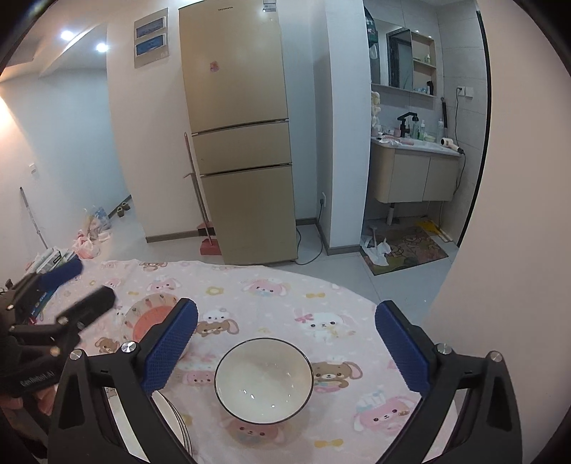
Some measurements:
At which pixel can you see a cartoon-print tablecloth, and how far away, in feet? (x=272, y=296), 1.3 ft
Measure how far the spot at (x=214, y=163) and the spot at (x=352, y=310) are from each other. 3.4 ft
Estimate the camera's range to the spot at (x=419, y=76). 3.8 ft
